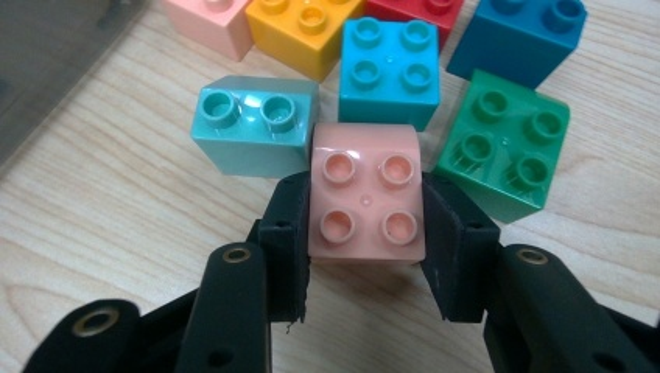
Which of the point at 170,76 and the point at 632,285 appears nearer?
the point at 632,285

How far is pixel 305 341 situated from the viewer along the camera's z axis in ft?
0.332

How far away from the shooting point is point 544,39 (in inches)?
4.03

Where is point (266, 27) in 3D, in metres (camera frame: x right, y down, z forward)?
(-0.022, -0.055, 0.117)

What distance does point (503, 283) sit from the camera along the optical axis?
0.063m

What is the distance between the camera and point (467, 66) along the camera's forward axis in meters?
0.124

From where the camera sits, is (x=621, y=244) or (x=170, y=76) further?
(x=170, y=76)

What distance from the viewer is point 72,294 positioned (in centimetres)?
10.6

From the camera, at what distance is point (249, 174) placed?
11.5 cm

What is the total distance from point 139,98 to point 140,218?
0.047 m

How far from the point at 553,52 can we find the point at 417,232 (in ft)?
0.240

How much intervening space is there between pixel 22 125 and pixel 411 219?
142 mm

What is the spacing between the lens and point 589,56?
13.3cm

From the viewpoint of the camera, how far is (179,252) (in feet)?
0.360

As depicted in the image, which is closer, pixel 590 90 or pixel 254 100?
pixel 254 100

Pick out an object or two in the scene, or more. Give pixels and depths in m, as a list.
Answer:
- mint two-stud brick [254, 129]: 0.082 m
- turquoise four-stud brick [389, 70]: 0.109 m
- green four-stud brick [505, 146]: 0.101 m
- pale pink four-stud plastic brick [366, 193]: 0.087 m

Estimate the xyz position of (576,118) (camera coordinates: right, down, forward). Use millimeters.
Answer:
(92, -25, 124)

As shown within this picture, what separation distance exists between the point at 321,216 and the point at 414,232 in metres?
0.023
